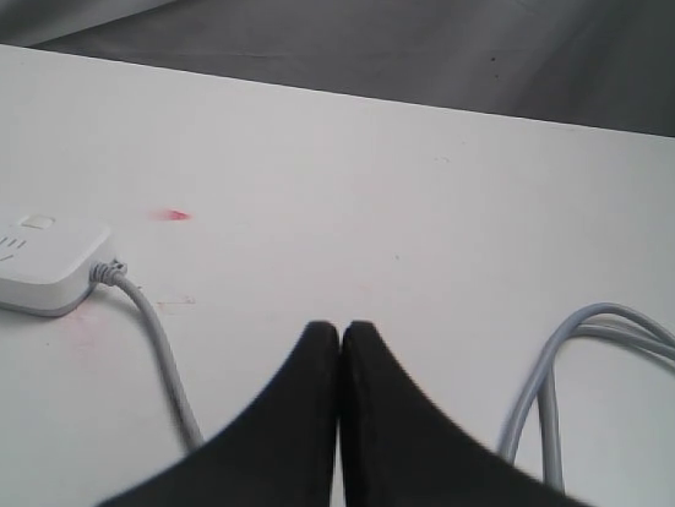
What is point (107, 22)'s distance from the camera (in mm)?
1239

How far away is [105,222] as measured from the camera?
45.5cm

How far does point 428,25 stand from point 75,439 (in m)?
1.078

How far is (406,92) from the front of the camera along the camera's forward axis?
1267 mm

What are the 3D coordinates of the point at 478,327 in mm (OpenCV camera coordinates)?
(90, 47, 392)

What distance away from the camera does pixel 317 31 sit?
1208 millimetres

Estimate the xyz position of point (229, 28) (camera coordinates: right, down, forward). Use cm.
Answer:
(-22.1, -46.1, 122.2)

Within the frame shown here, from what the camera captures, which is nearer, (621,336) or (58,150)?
(621,336)

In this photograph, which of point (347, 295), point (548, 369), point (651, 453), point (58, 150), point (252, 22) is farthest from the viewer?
point (252, 22)

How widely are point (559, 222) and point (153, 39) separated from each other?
103.0 cm

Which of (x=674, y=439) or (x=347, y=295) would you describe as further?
(x=347, y=295)

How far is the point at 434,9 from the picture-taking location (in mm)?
1165

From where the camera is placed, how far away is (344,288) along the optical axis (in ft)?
1.356

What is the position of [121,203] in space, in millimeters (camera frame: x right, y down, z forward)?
(-171, -39, 478)

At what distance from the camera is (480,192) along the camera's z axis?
53.4 centimetres

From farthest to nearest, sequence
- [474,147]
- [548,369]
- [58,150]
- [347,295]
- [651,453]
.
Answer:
[474,147] > [58,150] > [347,295] > [548,369] > [651,453]

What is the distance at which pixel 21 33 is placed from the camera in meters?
1.258

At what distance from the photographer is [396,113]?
66.7 centimetres

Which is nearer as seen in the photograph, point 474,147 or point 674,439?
point 674,439

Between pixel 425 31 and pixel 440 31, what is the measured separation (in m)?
0.029

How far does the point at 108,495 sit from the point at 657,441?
28.1cm

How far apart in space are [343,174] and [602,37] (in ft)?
2.864

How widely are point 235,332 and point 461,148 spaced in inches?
13.25
